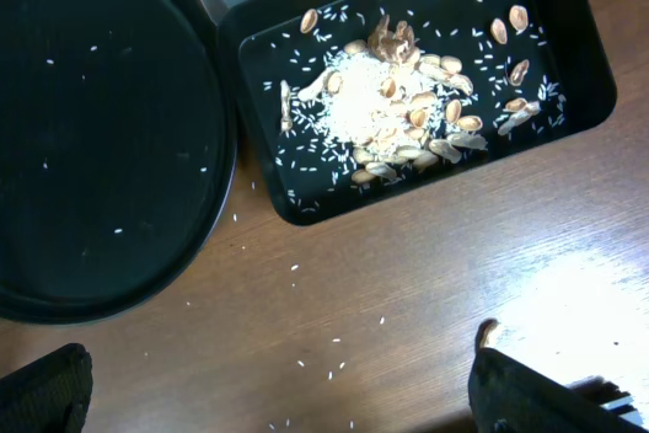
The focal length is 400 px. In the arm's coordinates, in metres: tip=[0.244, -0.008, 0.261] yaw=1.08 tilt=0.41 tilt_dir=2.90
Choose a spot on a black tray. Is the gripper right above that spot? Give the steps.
Black tray: pixel (569, 59)
Spot straight below the gripper: (310, 250)
Offset right in the image ≈ 0.207 m
Offset up in the image ≈ 0.160 m
Image right, in the arm's axes = (cos(yaw), sin(yaw)) = (cos(1.08), sin(1.08)) = (0.471, 0.882)
Image up, in the arm's axes = (-sin(yaw), cos(yaw)) = (-0.882, 0.471)
Move = offset right × image right + offset up × image up = 0.207 × (0.471, 0.882) + 0.160 × (-0.882, 0.471) = (-0.044, 0.258) m
Target = tip + move = (0.244, -0.008) + (-0.044, 0.258) = (0.200, 0.250) m
Length of the move = √((-0.044)² + 0.258²) = 0.262 m
Lined up (within 0.02 m)? 0.262 ≥ 0.02, so no
